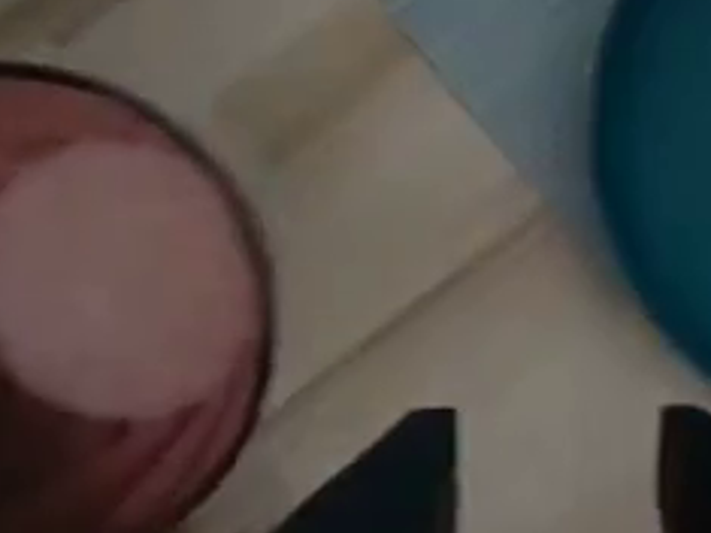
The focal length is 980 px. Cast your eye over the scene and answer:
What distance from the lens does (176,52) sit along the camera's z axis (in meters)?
0.328

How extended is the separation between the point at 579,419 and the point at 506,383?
0.029m

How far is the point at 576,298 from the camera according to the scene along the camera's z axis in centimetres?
33.4

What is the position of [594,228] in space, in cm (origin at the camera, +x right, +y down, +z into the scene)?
(8.3, -1.3, 33.2)

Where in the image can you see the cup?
[13, 310]

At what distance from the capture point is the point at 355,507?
0.078 meters

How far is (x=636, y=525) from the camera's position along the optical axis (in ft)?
1.125

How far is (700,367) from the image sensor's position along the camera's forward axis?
1.029 ft

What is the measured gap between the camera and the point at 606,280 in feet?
1.093

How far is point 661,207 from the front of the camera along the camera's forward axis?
32.2 cm

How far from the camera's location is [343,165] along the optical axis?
0.331m

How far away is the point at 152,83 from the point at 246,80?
0.098ft

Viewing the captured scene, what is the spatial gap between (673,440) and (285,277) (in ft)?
0.801

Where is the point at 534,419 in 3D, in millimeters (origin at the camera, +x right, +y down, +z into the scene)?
(63, 54, 339)

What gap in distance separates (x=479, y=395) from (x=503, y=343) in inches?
0.78
